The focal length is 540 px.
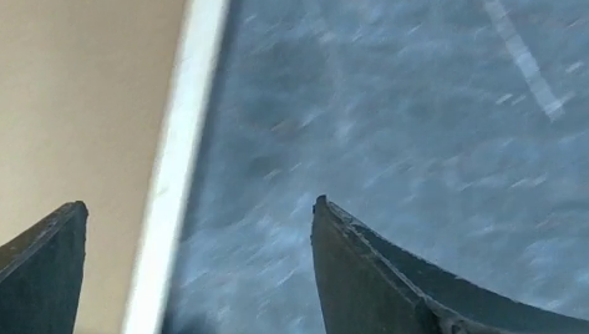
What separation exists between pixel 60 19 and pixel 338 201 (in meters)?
0.155

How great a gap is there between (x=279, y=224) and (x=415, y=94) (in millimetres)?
89

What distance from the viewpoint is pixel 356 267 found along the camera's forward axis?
109 millimetres

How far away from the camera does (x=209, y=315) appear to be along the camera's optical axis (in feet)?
0.886

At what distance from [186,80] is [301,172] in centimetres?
7.1

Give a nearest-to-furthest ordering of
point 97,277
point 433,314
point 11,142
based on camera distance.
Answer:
point 433,314 → point 11,142 → point 97,277

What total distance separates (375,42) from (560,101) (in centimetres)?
9.3

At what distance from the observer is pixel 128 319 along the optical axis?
25.2cm

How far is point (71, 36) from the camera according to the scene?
8.97 inches

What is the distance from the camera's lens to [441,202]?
27.6 cm

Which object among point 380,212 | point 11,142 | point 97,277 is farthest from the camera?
point 380,212

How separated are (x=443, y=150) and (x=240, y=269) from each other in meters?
0.113

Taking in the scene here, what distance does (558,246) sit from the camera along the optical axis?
28.9 cm

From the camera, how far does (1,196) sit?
23.5 centimetres

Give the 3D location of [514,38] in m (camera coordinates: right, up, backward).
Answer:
(0.100, 0.060, -0.267)

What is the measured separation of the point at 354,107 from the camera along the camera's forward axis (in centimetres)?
26.1

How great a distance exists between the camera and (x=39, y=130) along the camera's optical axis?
0.233 m

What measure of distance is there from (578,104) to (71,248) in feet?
0.805

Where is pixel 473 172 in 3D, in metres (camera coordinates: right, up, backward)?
(0.084, -0.002, -0.276)

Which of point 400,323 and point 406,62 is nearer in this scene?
point 400,323

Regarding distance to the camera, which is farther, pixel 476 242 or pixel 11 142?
pixel 476 242

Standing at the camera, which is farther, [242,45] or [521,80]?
[521,80]

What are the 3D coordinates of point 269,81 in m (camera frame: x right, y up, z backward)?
(-0.012, 0.040, -0.253)
